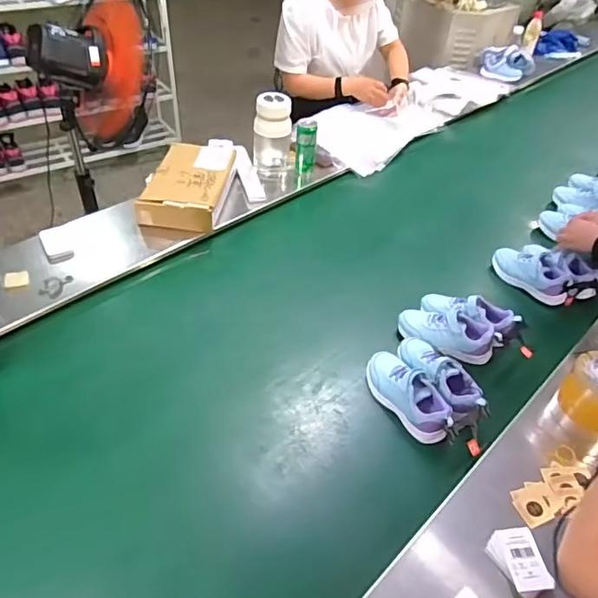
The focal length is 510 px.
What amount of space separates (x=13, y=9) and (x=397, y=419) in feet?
6.93

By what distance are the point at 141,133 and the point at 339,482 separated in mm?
2362

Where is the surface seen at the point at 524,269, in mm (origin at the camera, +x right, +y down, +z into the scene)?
(517, -68, 1169)

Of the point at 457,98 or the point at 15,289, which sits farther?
the point at 457,98

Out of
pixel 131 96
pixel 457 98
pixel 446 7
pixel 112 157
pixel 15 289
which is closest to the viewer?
pixel 15 289

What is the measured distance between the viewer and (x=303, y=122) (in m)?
1.38

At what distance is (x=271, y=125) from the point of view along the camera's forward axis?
1.33 metres

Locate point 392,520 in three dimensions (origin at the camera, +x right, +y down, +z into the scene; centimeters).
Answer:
(13.9, 33.1, 76.4)

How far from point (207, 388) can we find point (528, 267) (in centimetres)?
76.0

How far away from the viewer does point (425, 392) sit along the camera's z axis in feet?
2.90

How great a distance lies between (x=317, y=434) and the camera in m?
0.88

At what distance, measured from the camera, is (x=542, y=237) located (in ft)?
4.36

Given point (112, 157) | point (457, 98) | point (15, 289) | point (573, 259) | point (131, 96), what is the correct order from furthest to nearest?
point (112, 157) > point (457, 98) > point (131, 96) > point (573, 259) > point (15, 289)

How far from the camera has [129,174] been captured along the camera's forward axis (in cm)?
266.1

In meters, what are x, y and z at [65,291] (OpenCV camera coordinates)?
(-0.490, -0.015, 1.071)

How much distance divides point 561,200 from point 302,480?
1.11 m

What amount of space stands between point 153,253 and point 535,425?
874 mm

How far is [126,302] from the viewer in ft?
3.68

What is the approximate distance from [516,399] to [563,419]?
116 mm

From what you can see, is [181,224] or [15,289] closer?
[15,289]

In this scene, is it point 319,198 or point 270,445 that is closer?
point 270,445

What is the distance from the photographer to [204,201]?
1.19 metres

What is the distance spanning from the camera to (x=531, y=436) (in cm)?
91.5
